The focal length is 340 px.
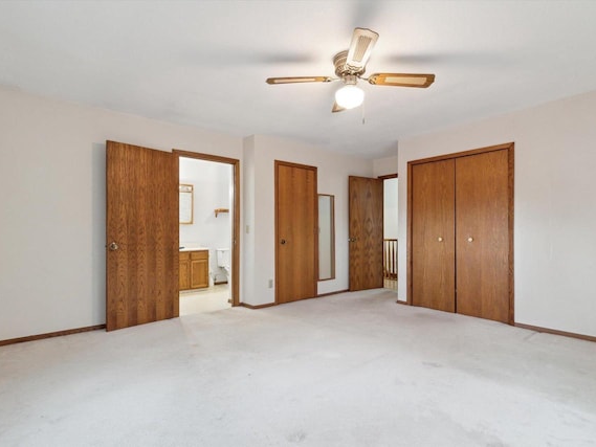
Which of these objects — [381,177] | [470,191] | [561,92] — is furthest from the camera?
[381,177]

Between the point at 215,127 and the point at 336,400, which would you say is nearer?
the point at 336,400

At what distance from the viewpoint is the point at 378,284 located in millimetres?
6281

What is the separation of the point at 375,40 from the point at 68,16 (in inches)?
74.8

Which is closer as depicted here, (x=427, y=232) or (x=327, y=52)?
(x=327, y=52)

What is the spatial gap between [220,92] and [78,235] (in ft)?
6.92

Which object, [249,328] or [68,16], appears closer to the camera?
[68,16]

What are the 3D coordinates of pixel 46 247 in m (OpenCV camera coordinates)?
(-2.50, 0.24, 3.35)

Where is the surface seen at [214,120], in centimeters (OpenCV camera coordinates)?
(-102, -125, 411)

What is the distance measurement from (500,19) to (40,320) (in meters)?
4.56

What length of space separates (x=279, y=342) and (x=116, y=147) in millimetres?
2674

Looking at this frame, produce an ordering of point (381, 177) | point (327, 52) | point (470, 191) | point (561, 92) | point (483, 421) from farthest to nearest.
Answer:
point (381, 177) > point (470, 191) > point (561, 92) > point (327, 52) > point (483, 421)

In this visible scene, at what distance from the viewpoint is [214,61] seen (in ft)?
8.70

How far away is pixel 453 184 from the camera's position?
4.44m

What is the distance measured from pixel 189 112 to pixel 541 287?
4295 millimetres

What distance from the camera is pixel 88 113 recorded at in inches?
143

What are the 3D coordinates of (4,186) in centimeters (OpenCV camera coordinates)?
(-274, -34, 314)

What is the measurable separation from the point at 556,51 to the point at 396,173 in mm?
3722

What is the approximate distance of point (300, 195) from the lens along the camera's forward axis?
5234 mm

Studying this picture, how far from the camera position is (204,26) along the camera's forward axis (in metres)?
2.21

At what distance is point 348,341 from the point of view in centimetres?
326

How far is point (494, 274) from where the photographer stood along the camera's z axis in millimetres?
4019

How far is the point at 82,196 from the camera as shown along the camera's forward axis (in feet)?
11.8
